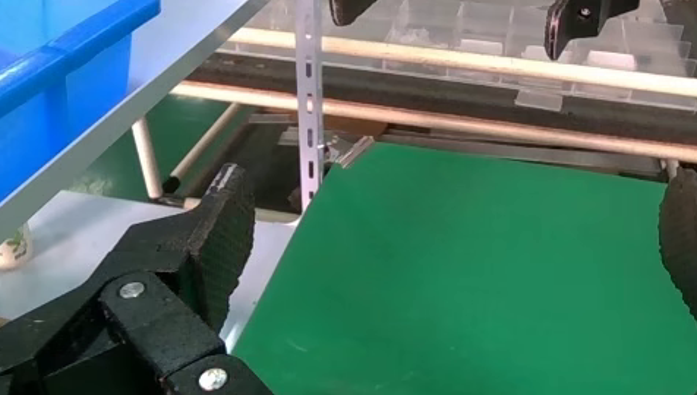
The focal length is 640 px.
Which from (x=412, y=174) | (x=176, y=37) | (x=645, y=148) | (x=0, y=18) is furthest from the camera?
(x=645, y=148)

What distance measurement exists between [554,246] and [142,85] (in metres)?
0.461

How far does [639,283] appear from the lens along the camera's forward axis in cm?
63.4

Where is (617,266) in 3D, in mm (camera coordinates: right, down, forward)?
(285, 74, 652)

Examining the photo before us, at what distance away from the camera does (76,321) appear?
0.112 m

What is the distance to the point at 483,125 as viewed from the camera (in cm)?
98.1

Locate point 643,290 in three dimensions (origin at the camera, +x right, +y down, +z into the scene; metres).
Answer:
(0.301, 0.095, 0.624)

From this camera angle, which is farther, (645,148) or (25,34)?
(645,148)

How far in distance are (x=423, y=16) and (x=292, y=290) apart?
27.79 inches

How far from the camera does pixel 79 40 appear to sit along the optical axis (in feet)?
1.031

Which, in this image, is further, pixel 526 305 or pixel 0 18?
pixel 526 305

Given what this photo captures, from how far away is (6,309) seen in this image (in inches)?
29.56

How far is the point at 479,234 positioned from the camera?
695 millimetres

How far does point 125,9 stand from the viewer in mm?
342

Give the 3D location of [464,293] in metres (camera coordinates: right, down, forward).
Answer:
(0.117, 0.095, 0.630)

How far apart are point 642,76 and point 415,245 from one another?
1.556 feet

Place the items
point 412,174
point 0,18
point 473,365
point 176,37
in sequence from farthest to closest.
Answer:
point 412,174 > point 473,365 > point 176,37 > point 0,18

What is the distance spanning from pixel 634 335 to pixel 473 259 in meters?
0.174

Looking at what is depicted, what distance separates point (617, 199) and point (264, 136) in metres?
1.058

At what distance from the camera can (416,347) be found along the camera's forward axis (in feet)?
1.907

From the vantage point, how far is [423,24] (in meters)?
1.141

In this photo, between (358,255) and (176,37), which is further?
(358,255)

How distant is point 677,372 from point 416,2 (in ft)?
2.868
